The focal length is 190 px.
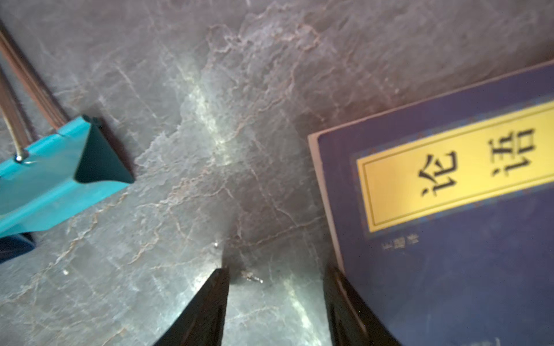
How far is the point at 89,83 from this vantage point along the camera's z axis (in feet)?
0.288

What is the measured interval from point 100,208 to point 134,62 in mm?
69

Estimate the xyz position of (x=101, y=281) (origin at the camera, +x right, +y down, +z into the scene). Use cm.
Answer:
(-9.3, 5.6, 10.5)

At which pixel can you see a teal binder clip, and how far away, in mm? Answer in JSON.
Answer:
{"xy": [54, 168], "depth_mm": 79}

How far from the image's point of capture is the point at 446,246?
0.080m

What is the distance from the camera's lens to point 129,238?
100mm

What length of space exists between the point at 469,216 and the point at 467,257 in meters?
0.017

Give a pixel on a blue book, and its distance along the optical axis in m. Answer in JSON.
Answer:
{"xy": [449, 210], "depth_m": 0.077}

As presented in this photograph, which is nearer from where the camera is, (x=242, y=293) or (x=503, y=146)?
(x=503, y=146)

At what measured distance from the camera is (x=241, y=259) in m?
0.099

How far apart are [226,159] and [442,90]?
0.098 meters

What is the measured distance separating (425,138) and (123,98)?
128mm

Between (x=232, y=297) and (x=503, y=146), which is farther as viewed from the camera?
(x=232, y=297)

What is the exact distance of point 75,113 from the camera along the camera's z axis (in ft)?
0.296

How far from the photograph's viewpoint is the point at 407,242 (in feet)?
0.262

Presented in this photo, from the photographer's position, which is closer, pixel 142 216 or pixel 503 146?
pixel 503 146

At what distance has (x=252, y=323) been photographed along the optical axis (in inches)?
4.16

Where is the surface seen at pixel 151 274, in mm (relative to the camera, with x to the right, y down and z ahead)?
(-65, 51, 103)

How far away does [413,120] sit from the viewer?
7.1cm
